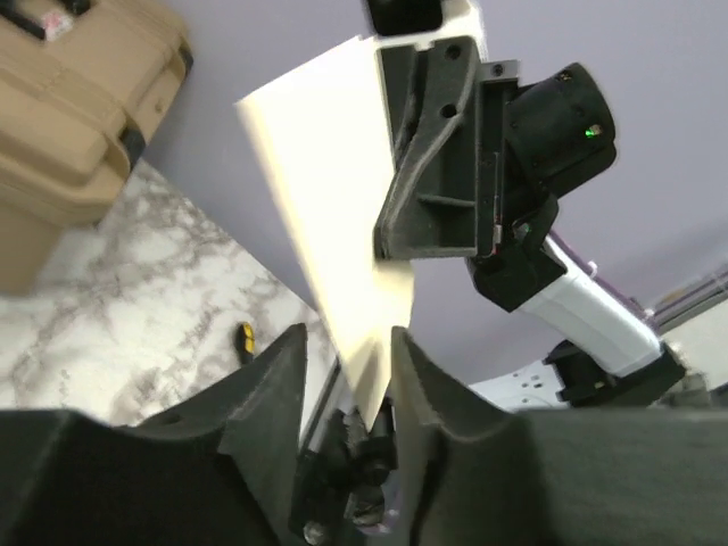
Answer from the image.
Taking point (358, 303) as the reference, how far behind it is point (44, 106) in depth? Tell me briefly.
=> I'd say 23.3cm.
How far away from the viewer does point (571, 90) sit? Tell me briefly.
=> 26.0cm, roughly.
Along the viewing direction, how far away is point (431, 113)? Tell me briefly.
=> Roughly 19.1cm from the viewpoint.
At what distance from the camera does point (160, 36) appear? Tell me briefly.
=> Maybe 58.3cm.
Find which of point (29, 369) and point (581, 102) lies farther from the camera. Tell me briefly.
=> I'd go with point (29, 369).
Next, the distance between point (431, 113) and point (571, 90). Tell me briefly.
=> roughly 12.2cm
